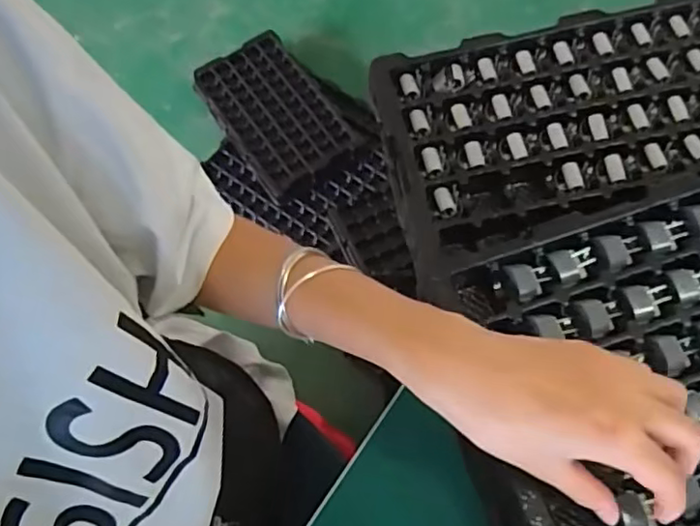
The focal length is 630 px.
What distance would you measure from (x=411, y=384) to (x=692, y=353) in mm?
189

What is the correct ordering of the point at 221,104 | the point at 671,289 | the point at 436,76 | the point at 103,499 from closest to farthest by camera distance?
1. the point at 103,499
2. the point at 671,289
3. the point at 436,76
4. the point at 221,104

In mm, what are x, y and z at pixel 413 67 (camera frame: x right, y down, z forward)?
(52, -159, 511)

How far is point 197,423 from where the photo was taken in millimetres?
343

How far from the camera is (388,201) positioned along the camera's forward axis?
1.173 m

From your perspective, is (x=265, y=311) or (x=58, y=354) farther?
(x=265, y=311)

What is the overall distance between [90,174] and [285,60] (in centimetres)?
117.3

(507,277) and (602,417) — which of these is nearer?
(602,417)

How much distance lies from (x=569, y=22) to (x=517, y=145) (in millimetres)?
123

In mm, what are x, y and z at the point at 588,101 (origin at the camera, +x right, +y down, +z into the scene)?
(187, -127, 491)

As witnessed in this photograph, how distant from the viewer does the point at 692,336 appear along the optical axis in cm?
38.6

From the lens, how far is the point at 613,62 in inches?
19.66

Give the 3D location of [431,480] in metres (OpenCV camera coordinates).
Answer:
(0.054, 0.144, 0.410)

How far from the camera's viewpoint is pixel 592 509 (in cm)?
32.4

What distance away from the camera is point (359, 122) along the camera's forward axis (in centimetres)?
138.0

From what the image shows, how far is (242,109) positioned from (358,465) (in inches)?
43.02

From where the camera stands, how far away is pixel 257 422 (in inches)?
20.53

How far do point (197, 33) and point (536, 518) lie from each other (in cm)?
154.0

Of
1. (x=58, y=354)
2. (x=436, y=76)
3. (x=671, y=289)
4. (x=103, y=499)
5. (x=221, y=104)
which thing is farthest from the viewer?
(x=221, y=104)

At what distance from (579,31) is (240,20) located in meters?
1.242

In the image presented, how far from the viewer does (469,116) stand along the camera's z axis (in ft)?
1.652

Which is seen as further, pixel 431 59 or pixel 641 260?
pixel 431 59

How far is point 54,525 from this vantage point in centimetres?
29.3
